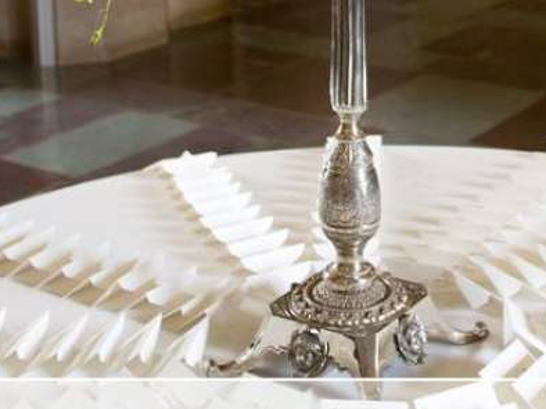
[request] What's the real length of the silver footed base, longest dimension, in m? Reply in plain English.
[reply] 0.28 m or so.
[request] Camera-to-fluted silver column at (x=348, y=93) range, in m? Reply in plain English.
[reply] The camera is 1.94 m from the fluted silver column at (x=348, y=93).
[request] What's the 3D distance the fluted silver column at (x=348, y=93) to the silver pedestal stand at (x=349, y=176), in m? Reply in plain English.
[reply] Roughly 0.08 m.
